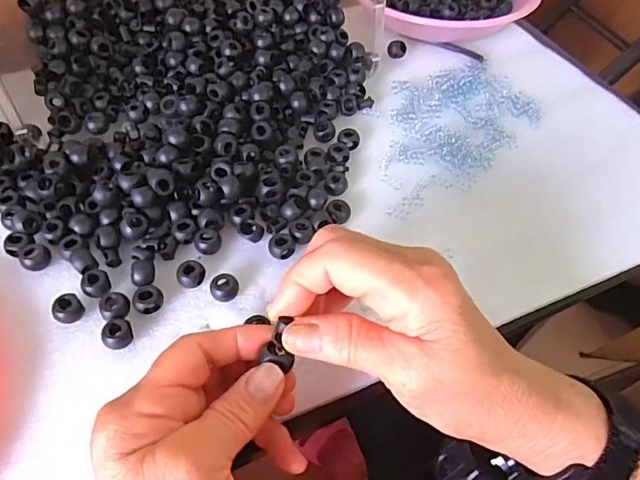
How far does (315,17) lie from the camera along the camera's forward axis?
439 millimetres

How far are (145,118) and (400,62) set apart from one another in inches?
9.30

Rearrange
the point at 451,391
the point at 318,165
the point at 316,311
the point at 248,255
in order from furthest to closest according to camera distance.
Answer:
the point at 318,165 → the point at 248,255 → the point at 316,311 → the point at 451,391

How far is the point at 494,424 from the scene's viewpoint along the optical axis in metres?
0.208

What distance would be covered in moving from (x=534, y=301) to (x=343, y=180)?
0.155 metres

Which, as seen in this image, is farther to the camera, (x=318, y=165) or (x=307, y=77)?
(x=307, y=77)

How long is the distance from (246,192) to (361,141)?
11.0cm

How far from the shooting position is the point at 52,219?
32.3cm

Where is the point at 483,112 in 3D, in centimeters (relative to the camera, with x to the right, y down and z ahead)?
(14.1, -10.9, 41.5)

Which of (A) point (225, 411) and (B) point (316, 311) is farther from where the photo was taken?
(B) point (316, 311)

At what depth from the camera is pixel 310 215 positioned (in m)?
0.336

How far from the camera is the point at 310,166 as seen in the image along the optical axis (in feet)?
1.183

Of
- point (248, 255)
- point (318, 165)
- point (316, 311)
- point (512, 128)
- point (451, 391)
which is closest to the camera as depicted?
point (451, 391)

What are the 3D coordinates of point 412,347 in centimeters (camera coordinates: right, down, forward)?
(3.8, 4.4, 20.0)

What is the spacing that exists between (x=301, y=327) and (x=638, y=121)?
1.167 ft

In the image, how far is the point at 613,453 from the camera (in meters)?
0.217

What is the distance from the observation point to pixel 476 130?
15.74 inches

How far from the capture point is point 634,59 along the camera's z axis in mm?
738

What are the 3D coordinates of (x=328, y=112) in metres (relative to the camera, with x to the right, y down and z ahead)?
(0.007, -0.106, 0.402)

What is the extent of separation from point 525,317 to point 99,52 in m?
0.392

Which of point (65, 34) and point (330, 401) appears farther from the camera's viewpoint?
point (65, 34)

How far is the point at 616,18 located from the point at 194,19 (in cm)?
118.4

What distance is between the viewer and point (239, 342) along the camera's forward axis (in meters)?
0.238
